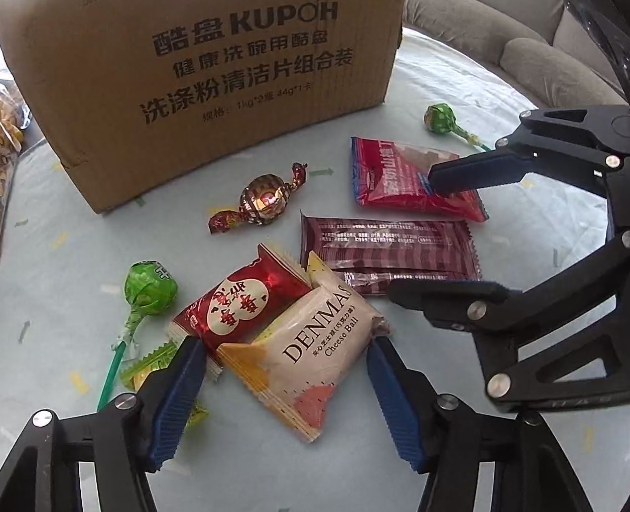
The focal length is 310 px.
Query: What's the distance from my viewpoint to point 532,244 in cm?
Result: 16.5
Query: Which has the larger depth value, point 150,353 or point 370,241?
Result: point 370,241
Query: Point 367,382: more than 5.7 cm from the lens or not? Answer yes or no.
Result: yes
Query: Not the pixel distance, the real one: how far is point 532,244 from point 424,459 in cm?
Result: 16.6
Query: Between point 424,459 and point 493,234, which is nearer the lens?
Result: point 424,459
Query: Give the depth of point 62,327 relative to the camera. I need it in cm.
Result: 12.0
